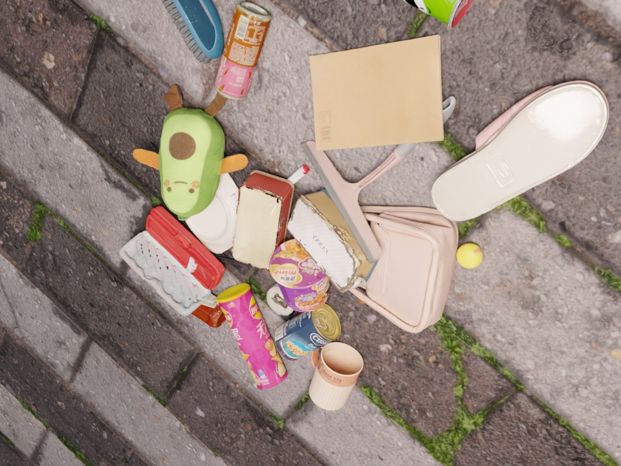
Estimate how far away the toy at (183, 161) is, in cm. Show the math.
Edges: (172, 85), (185, 220)
Actual size ~ 24.2 cm
Size in pixels = sqrt((185 - 172)**2 + (220 - 85)**2) = 136 px
Focal length ~ 590 px
Depth = focal length * actual size / size in pixels = 590 * 24.2 / 136 = 105.0 cm
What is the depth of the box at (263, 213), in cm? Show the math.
Edges: (270, 173), (250, 265)
Actual size ~ 16.7 cm
Size in pixels = sqrt((270 - 250)**2 + (265 - 173)**2) = 94 px
Depth = focal length * actual size / size in pixels = 590 * 16.7 / 94 = 104.8 cm
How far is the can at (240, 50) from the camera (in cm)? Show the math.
Edges: (256, 4), (227, 98)
Actual size ~ 16.0 cm
Size in pixels = sqrt((256 - 227)**2 + (98 - 4)**2) = 98 px
Depth = focal length * actual size / size in pixels = 590 * 16.0 / 98 = 96.3 cm
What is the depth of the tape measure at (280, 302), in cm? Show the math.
Edges: (269, 288), (287, 317)
Actual size ~ 6.6 cm
Size in pixels = sqrt((287 - 269)**2 + (317 - 288)**2) = 34 px
Depth = focal length * actual size / size in pixels = 590 * 6.6 / 34 = 114.5 cm
